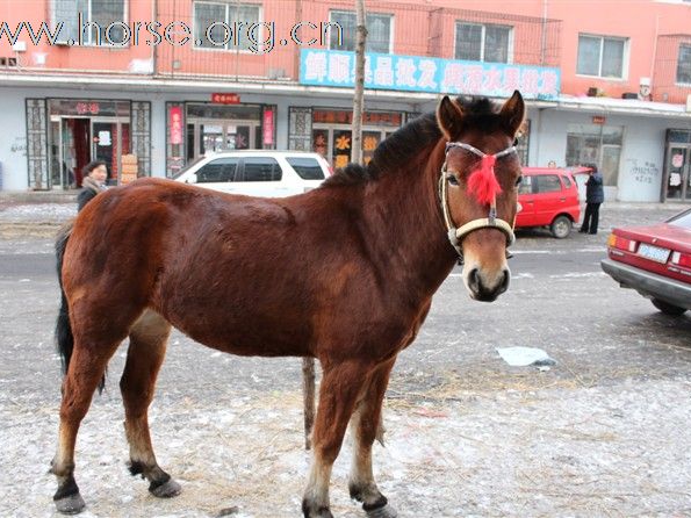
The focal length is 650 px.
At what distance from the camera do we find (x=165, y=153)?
2124cm

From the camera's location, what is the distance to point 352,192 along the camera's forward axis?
3332 mm

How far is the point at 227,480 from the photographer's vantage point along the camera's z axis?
386cm

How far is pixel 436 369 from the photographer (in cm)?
600

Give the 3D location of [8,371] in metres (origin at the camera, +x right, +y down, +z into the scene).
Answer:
(-2.92, 0.97, 5.57)

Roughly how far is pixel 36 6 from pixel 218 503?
2064 centimetres

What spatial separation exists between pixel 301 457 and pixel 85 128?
64.6 ft

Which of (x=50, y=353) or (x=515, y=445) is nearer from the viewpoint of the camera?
(x=515, y=445)

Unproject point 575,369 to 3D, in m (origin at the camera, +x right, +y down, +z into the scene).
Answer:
(2.16, 1.04, 6.14)

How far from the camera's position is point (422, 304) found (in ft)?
10.4

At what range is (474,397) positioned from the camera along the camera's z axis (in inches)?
209

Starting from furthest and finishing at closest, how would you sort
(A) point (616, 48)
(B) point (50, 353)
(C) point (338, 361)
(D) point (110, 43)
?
(A) point (616, 48) > (D) point (110, 43) > (B) point (50, 353) > (C) point (338, 361)

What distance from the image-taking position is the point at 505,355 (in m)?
6.44

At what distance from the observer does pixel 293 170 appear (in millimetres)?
14455

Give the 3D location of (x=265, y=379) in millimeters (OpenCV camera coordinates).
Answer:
(-698, 1046, 5623)

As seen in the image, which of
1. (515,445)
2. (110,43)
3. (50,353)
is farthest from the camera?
(110,43)

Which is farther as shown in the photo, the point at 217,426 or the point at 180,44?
the point at 180,44

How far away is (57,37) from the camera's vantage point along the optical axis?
20099 millimetres

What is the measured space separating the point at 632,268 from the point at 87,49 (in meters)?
18.2

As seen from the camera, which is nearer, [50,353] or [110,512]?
[110,512]

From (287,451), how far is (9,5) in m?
20.5

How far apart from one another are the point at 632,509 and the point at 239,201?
9.18 ft

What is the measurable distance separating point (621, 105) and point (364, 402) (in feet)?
77.8
